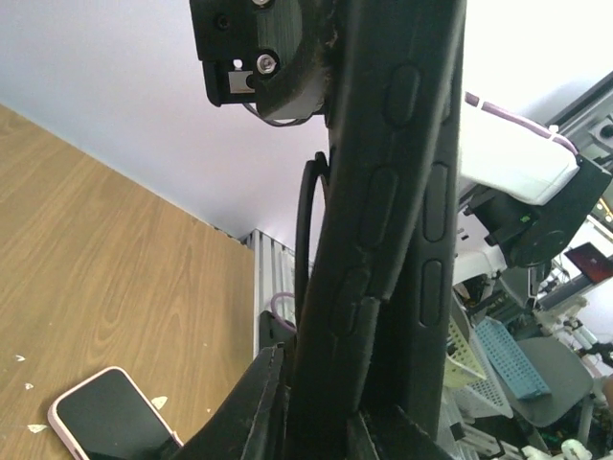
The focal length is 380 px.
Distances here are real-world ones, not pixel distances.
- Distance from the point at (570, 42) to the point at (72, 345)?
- 81.3 centimeters
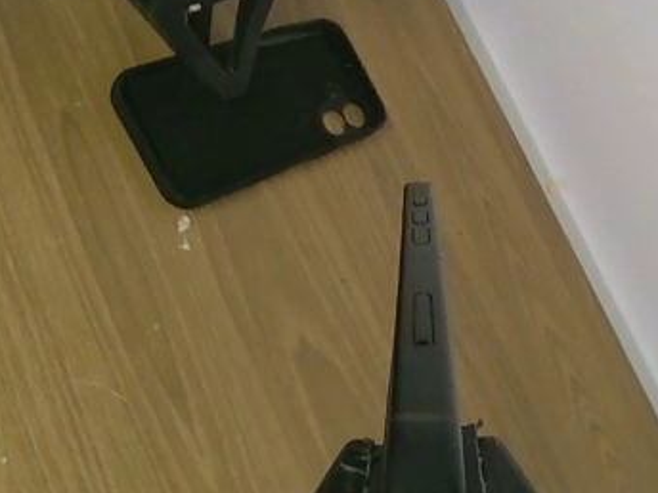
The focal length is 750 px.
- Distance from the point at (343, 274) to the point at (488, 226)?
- 11.9 centimeters
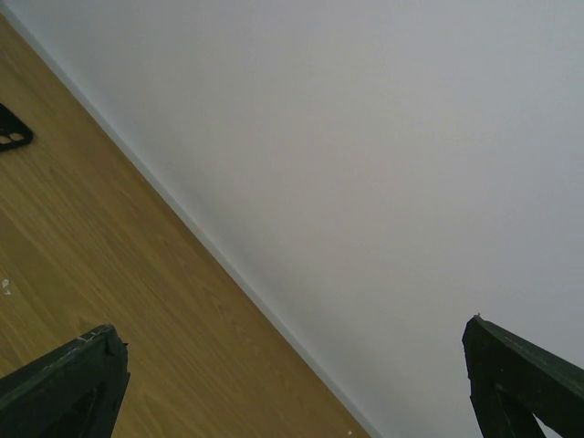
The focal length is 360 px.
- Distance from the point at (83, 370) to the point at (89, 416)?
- 1.4 centimeters
